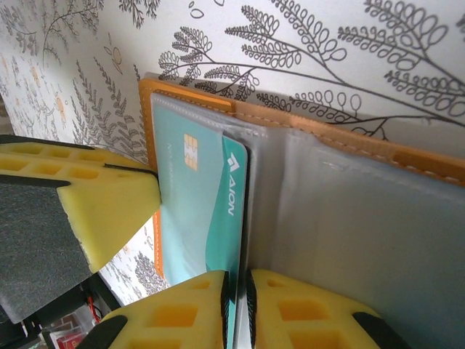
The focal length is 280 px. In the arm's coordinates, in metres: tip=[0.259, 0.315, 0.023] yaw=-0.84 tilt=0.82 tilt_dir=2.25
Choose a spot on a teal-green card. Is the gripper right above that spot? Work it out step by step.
Teal-green card: pixel (192, 211)
Going straight down, the gripper lands at: (238, 282)
Error right in the image ≈ -0.026 m
Error up in the image ≈ 0.016 m
Image right, in the arm's axes = (cos(yaw), sin(yaw)) = (cos(-0.84), sin(-0.84)) = (0.667, -0.745)
Image up, in the arm's axes = (-sin(yaw), cos(yaw)) = (0.745, 0.667)
Move = error right × image right + error up × image up = -0.026 × (0.667, -0.745) + 0.016 × (0.745, 0.667) = (-0.005, 0.030) m
Goal = tip + move = (0.259, 0.315) + (-0.005, 0.030) = (0.254, 0.345) m
Length of the move = √((-0.005)² + 0.030²) = 0.030 m
Lined up (within 0.02 m)? 0.030 ≥ 0.02, so no
